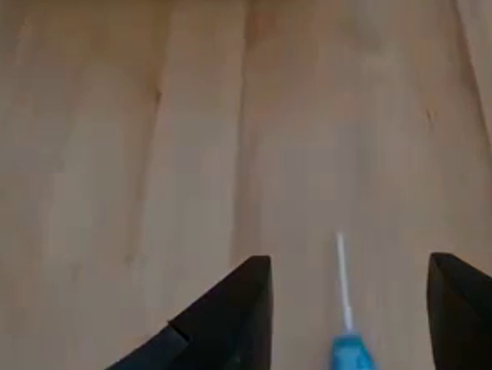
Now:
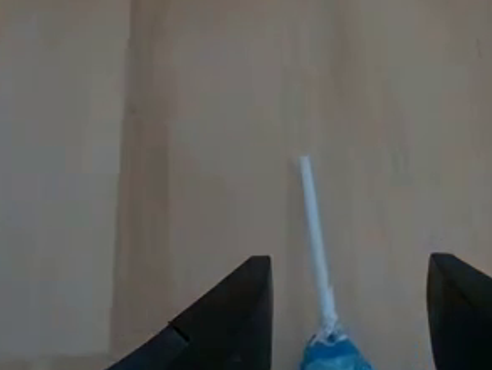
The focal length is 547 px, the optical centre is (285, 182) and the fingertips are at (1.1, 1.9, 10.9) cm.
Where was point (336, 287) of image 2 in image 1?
[353, 307]
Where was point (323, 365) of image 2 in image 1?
[343, 348]
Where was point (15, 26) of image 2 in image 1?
[170, 143]
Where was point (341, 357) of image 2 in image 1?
[353, 345]
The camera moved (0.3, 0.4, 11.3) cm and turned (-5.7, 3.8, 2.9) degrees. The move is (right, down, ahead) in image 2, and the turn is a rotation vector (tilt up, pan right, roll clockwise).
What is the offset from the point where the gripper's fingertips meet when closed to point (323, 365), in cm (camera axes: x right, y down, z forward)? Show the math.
In image 1: (343, 348)
Lens distortion: small
Without the rotation = (343, 348) rotated by (5.7, -3.8, -2.9) degrees = (312, 287)
Disparity in y = 287 - 365 = -78 px
Pixels from centre = 287 - 182 = 105 px
Depth = (focal length * move down - pixels from centre * move ahead) / disparity = (547 * 0.4 - 105 * 11.3) / (-78) = (218.8 - 1186.5) / (-78) = -967.7 / (-78) = 12.4 cm
Right of the camera = (x - centre x) * depth / focal length = (323 - 285) * 12.4 / 547 = 0.9 cm
Down from the camera = (y - centre y) * depth / focal length = (365 - 182) * 12.4 / 547 = 4.1 cm
Offset = (right, down, depth) - fingertips = (0.9, 4.1, 12.4) - (1.1, 1.9, 10.9) = (-0.2, 2.2, 1.5) cm
Would the fingertips close on that exact spot? no
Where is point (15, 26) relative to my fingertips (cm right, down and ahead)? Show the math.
In image 1: (170, 143)
Lens distortion: small
Without the rotation = (170, 143) rotated by (5.7, -3.8, -2.9) degrees = (127, 94)
Disparity in x = 127 - 15 = 112 px
Pixels from centre = 127 - 285 = -158 px
Depth = (focal length * move right - pixels from centre * move ahead) / disparity = (547 * 0.3 - (-158) * 11.3) / 112 = (164.1 - (-1785.4)) / 112 = 1949.5 / 112 = 17.4 cm
Right of the camera = (x - centre x) * depth / focal length = (15 - 285) * 17.4 / 547 = -8.6 cm
Down from the camera = (y - centre y) * depth / focal length = (26 - 182) * 17.4 / 547 = -5.0 cm
Offset = (right, down, depth) - fingertips = (-8.6, -5.0, 17.4) - (1.1, 1.9, 10.9) = (-9.7, -6.9, 6.5) cm
Would the fingertips close on that exact spot? no
